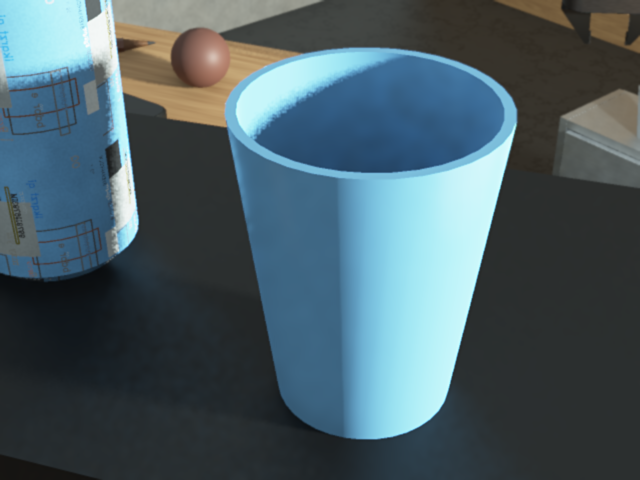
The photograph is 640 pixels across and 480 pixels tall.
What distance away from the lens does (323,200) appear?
23.9 centimetres

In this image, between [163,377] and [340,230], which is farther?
[163,377]

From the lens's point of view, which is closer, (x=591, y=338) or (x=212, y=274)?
(x=591, y=338)

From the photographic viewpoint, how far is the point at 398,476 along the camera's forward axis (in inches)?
11.11

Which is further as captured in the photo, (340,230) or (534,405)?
(534,405)

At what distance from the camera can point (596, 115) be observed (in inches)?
78.57

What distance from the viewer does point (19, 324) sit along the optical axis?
0.339 meters

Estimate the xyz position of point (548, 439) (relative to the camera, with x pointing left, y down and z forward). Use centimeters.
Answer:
(-6.6, 5.8, 29.4)

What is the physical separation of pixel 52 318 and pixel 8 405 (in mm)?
42

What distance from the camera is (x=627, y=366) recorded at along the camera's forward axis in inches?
12.60

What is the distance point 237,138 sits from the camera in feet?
0.816

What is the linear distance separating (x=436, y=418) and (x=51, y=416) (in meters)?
0.115

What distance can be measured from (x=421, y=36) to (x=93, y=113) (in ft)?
12.387

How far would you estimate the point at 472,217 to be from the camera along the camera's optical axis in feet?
0.829

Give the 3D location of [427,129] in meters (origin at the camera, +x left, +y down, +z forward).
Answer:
(-0.032, -0.032, 0.297)

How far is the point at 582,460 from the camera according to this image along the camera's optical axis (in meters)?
0.287

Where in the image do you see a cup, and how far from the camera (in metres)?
[367, 238], 0.244 metres

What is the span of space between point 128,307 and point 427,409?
0.369 ft
